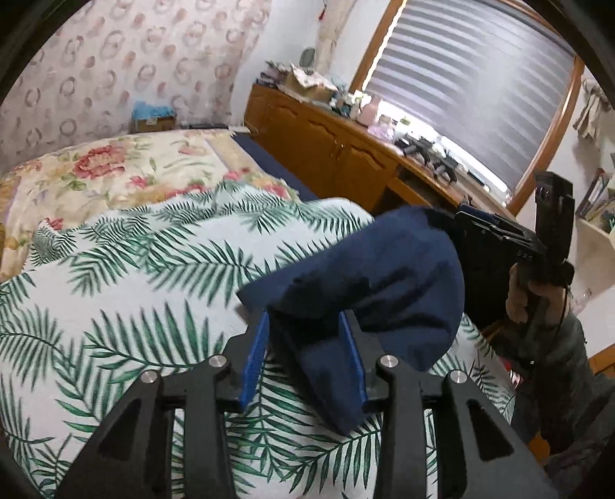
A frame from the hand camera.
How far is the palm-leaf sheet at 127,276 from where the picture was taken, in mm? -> 166 mm
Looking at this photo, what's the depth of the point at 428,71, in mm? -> 1067 mm
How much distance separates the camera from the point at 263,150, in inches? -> 43.8 in
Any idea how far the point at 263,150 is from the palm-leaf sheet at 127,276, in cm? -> 109.7 cm
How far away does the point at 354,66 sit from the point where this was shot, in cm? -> 135.5 cm
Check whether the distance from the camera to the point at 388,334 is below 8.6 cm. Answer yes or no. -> no
